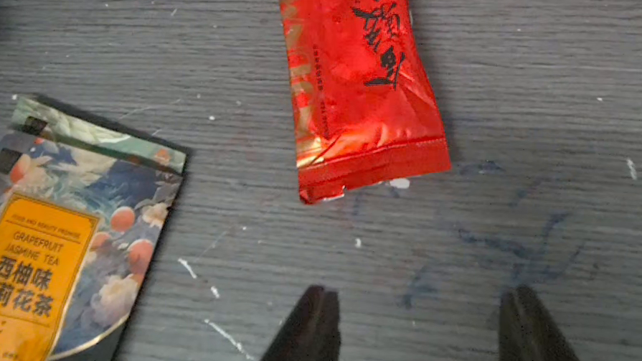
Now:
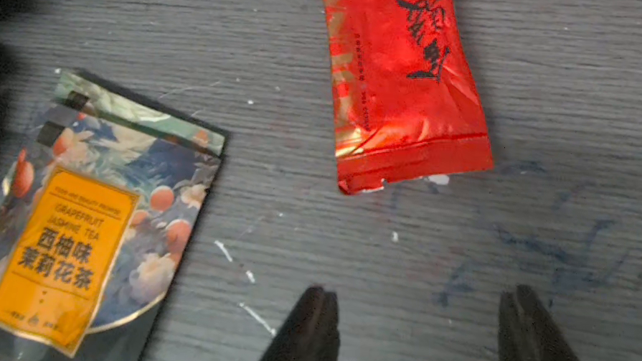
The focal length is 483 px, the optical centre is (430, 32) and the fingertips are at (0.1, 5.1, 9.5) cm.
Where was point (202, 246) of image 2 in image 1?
[166, 265]
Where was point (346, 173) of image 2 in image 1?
[307, 183]
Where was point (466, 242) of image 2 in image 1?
[428, 244]
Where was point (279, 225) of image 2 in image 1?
[242, 239]
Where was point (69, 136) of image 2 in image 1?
[27, 161]
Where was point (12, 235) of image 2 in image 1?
out of view
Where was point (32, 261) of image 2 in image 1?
out of view
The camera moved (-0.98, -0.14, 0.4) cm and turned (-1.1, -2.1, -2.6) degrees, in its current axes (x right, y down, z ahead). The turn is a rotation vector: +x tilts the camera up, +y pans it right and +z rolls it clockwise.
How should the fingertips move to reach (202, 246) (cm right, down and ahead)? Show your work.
Match in image 1: (166, 265)
Lens distortion: small
Corrected for the turn = (166, 265) rotated by (1.1, 2.1, 2.6) degrees = (181, 238)
Disparity in x = 181 - 202 = -21 px
Pixels from centre = 181 - 430 = -249 px
Depth = (focal length * move right - pixels from centre * move ahead) / disparity = (483 * (-0.98) - (-249) * 0.4) / (-21) = (-473.34 - (-99.6)) / (-21) = -373.74 / (-21) = 17.8 cm
Right of the camera: about -8.4 cm
Down from the camera: about 7.4 cm
From the fingertips = (right, down, depth) - fingertips = (-8.4, 7.4, 17.8) - (0.1, 5.1, 9.5) = (-8.5, 2.3, 8.3) cm
Would closing now pinch that exact spot? no
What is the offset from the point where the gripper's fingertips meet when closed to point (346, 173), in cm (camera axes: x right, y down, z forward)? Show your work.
Match in image 1: (307, 183)
Lens distortion: small
Corrected for the turn = (307, 183) rotated by (1.1, 2.1, 2.6) degrees = (320, 166)
Disparity in x = 320 - 346 = -26 px
Pixels from centre = 320 - 430 = -110 px
Depth = (focal length * move right - pixels from centre * move ahead) / disparity = (483 * (-0.98) - (-110) * 0.4) / (-26) = (-473.34 - (-44)) / (-26) = -429.34 / (-26) = 16.5 cm
Right of the camera: about -2.9 cm
Down from the camera: about 4.5 cm
From the fingertips = (right, down, depth) - fingertips = (-2.9, 4.5, 16.5) - (0.1, 5.1, 9.5) = (-3.0, -0.6, 7.0) cm
Would closing now pinch that exact spot? no
